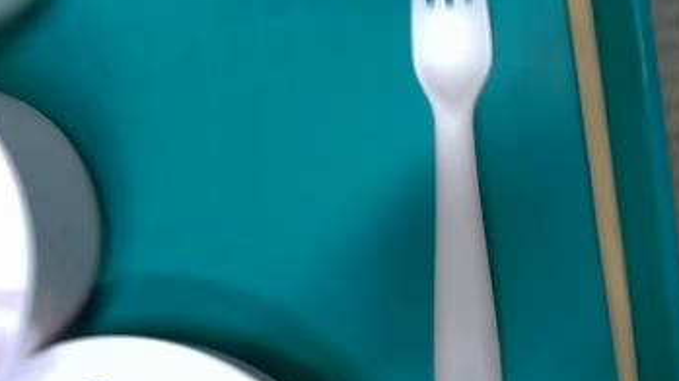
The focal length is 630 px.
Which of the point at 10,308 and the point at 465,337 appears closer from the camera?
the point at 465,337

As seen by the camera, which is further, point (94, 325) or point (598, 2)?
point (94, 325)

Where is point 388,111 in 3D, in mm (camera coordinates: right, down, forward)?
(17, -26, 212)

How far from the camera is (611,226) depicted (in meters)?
0.189

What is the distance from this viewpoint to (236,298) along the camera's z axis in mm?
234

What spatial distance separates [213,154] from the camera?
232 millimetres

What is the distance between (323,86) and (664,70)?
0.111 meters

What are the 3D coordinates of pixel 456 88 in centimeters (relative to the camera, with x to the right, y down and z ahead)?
(3.8, -3.3, 20.1)

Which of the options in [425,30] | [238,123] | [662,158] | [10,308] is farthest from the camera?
[10,308]

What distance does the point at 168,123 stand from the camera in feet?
0.777

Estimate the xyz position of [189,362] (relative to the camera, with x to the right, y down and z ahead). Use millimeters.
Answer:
(-51, 59, 225)

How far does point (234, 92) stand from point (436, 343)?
11.2cm

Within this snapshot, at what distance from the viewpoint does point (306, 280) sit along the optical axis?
22.5 centimetres

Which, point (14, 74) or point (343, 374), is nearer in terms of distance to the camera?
point (343, 374)

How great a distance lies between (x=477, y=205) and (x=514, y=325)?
0.138ft

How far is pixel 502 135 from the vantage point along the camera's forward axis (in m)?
0.200

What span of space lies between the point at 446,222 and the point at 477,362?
48 mm

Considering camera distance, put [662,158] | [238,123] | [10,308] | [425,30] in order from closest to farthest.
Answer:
[662,158] < [425,30] < [238,123] < [10,308]

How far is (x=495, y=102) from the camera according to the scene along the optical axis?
0.657 ft

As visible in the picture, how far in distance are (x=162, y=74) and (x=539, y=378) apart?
0.169m

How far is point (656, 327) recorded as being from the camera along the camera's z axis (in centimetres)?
18.1

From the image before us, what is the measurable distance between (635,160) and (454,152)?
56mm

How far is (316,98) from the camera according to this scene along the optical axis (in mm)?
219
